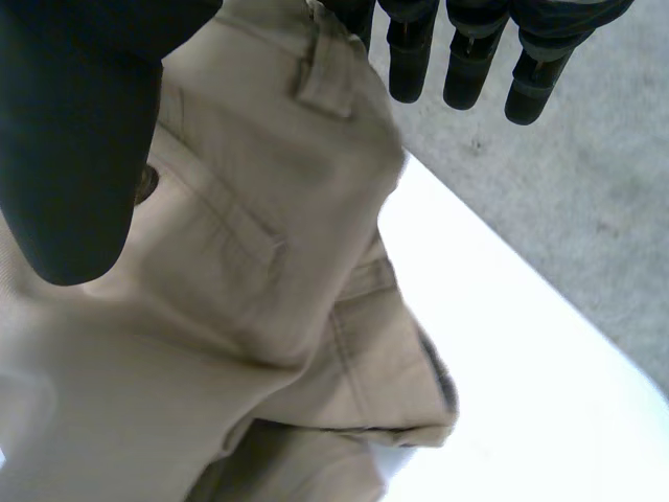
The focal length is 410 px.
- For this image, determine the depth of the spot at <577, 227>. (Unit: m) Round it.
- It's 0.57 metres away.
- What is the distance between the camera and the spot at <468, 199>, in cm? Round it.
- 65 centimetres, roughly.
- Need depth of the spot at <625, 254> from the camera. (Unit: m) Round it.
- Roughly 0.55 metres.
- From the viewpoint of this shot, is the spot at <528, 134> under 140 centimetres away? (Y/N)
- Y.
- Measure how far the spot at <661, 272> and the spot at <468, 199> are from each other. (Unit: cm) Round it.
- About 27 centimetres.
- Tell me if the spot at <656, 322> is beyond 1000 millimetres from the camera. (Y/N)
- N.
